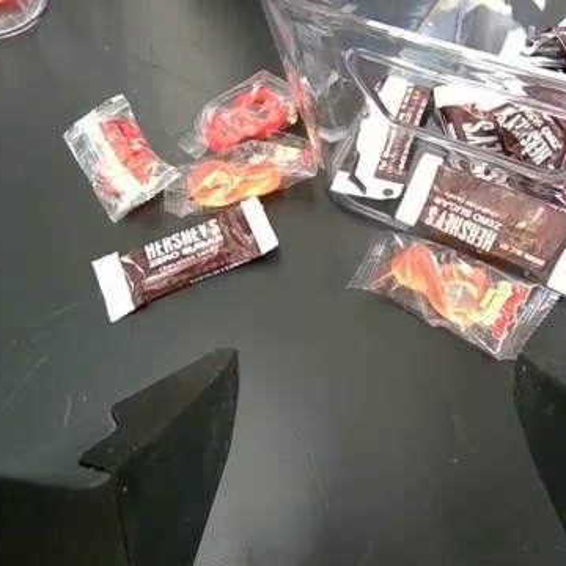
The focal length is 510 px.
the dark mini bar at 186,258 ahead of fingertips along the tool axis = 115 mm.
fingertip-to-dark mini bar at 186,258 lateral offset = Left 74 mm.
